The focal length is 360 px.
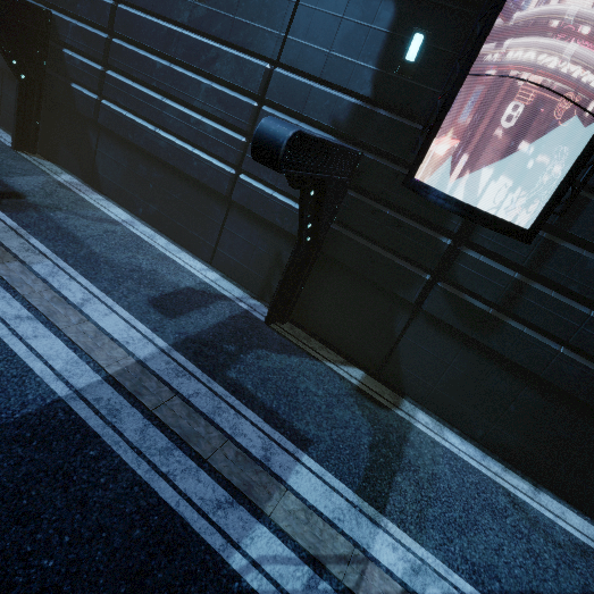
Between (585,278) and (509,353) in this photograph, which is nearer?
(585,278)

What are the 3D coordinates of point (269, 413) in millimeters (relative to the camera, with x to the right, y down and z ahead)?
(-526, 2244, 7215)

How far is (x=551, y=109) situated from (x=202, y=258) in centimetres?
953

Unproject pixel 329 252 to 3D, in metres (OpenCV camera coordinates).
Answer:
(0.85, -1.16, 9.28)

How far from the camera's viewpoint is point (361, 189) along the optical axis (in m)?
8.55

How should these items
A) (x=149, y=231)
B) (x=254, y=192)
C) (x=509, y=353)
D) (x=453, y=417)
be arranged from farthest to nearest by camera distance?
(x=149, y=231)
(x=254, y=192)
(x=453, y=417)
(x=509, y=353)

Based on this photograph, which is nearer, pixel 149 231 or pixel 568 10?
pixel 568 10

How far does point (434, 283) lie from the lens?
871cm

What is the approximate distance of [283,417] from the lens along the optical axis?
7.28 meters

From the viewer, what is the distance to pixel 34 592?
3.93 meters

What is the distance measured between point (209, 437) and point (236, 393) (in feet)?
4.01

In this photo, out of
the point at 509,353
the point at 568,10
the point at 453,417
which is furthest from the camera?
the point at 453,417

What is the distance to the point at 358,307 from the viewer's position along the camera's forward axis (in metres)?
9.53

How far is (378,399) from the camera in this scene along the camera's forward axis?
8994 millimetres

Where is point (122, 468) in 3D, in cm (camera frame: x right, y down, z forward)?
(-245, 238, 528)

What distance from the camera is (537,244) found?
23.7 ft

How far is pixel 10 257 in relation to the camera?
8091mm

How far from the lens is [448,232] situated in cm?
795

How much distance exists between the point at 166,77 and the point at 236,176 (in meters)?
3.64

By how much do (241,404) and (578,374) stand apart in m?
6.82

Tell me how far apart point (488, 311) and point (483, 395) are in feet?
6.92

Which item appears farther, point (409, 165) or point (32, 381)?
point (409, 165)

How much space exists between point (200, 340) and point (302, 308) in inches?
125
